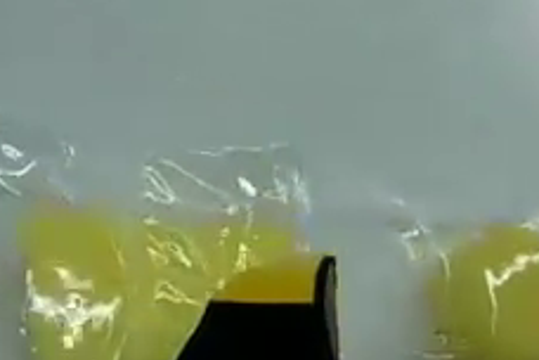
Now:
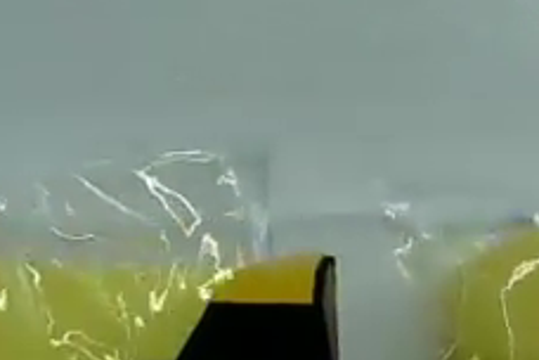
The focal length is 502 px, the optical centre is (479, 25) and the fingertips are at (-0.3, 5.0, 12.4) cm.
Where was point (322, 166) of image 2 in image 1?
[346, 167]
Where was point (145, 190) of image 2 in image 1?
[212, 175]
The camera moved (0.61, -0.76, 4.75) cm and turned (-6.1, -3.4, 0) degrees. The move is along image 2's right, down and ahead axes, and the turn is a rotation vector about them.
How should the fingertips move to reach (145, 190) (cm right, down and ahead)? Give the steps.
Same point in image 1: (212, 175)
Lens distortion: too large to triangulate
Depth ≈ 13.0 cm
Right of the camera ≈ -10.8 cm
Down from the camera ≈ 5.3 cm
Offset = (right, down, depth) − fingertips = (-10.8, 5.3, 13.0) − (-0.3, 5.0, 12.4) = (-10.5, 0.3, 0.6) cm
Is that point where the fingertips would close? no
